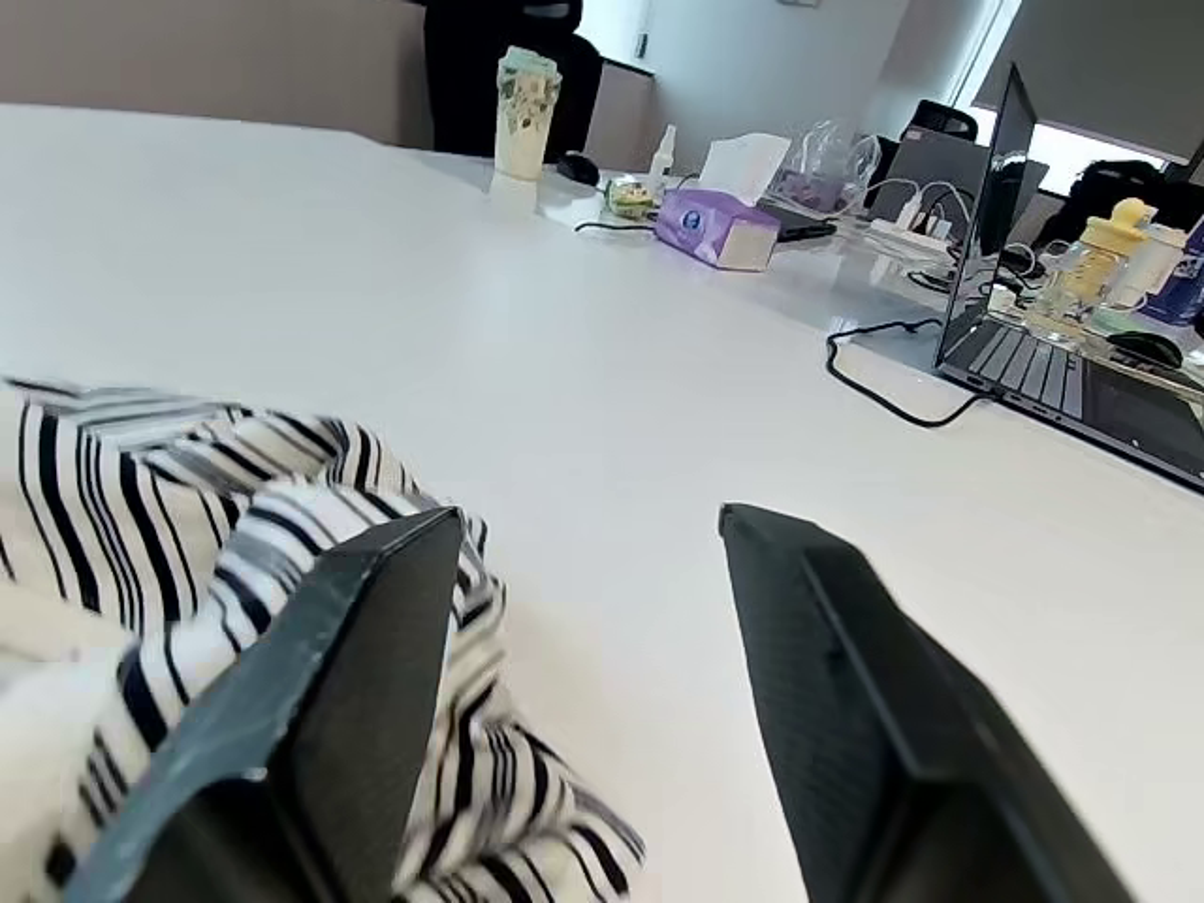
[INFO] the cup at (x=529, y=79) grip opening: 2.8 inches.
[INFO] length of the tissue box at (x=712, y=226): 5.7 inches.
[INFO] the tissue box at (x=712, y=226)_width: 3.4 inches.
